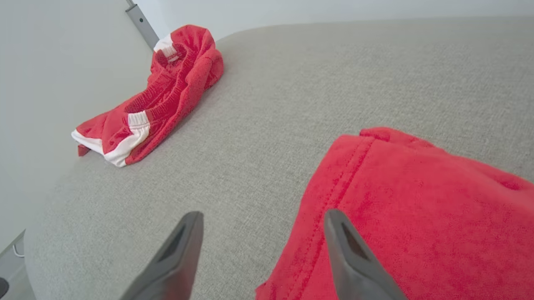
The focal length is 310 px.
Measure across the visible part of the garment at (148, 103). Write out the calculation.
True size ≈ 19.4 cm
Edge pixels: (100, 153), (211, 38)
Size in the image = sqrt((211 - 100)^2 + (153 - 38)^2) = 160 px
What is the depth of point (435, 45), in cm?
25.0
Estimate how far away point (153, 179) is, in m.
0.282
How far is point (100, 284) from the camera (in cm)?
24.1
